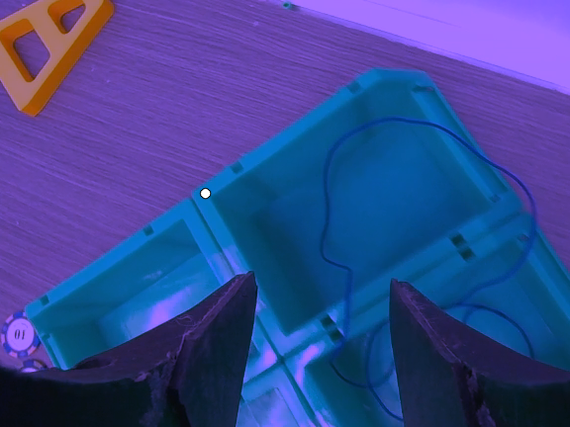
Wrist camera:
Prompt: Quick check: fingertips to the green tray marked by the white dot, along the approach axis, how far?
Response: 0.114 metres

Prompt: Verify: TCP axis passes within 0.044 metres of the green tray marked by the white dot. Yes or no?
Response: no

